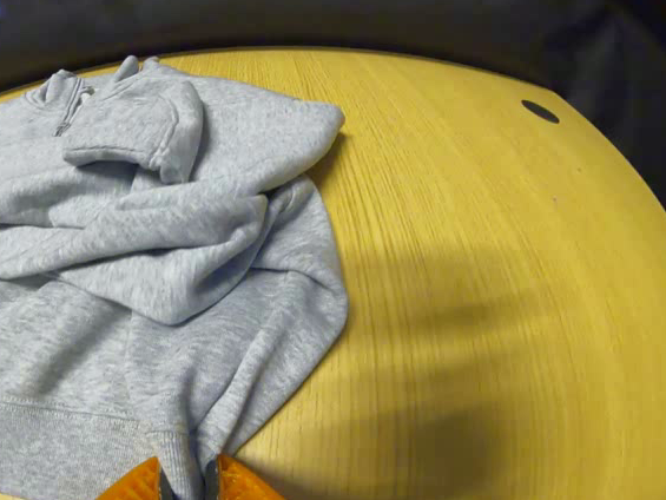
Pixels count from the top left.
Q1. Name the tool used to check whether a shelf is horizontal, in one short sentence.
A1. A spirit level is used to check that a shelf is horizontal.

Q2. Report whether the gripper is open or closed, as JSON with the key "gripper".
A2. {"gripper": "closed"}

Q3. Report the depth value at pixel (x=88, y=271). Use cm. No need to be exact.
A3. Pixel (x=88, y=271) is at a depth of 15cm.

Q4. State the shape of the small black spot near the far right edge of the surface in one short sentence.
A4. The black spot looks oval.

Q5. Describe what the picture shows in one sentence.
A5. A crumpled grey sweatshirt lies on the left side of a light wooden table, with orange gripper fingertips at its bottom hem.

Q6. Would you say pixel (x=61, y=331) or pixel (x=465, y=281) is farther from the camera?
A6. Of pixel (x=61, y=331) and pixel (x=465, y=281), the one with the larger depth is pixel (x=465, y=281).

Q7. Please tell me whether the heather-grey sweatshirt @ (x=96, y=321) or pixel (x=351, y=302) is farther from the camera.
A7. Comparing pixel (x=351, y=302) and the heather-grey sweatshirt @ (x=96, y=321), the more distant object is pixel (x=351, y=302).

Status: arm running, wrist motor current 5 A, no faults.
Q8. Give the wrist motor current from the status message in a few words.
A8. 5 A

